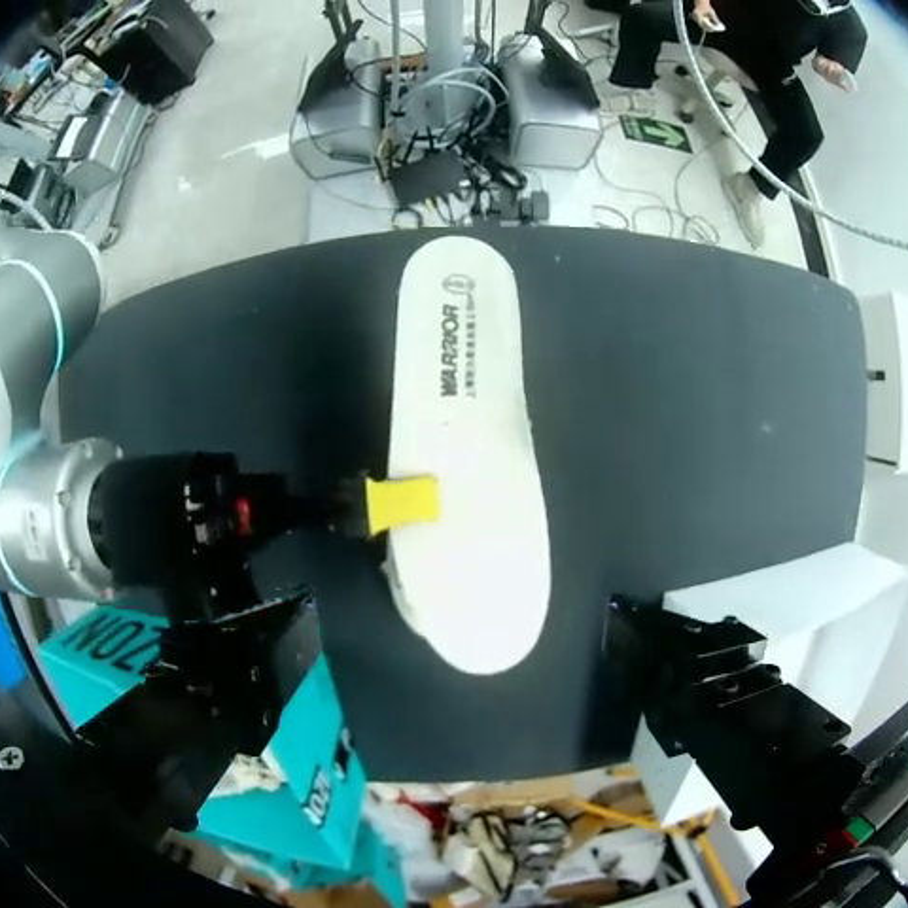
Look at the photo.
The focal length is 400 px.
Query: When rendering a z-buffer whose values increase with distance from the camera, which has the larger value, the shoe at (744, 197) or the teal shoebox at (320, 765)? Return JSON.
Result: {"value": "the shoe"}
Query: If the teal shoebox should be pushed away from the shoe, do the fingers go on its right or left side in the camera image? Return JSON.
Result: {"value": "right"}
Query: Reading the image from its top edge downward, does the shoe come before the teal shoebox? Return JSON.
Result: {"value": "yes"}
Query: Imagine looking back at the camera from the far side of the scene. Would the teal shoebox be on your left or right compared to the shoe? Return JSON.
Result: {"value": "right"}
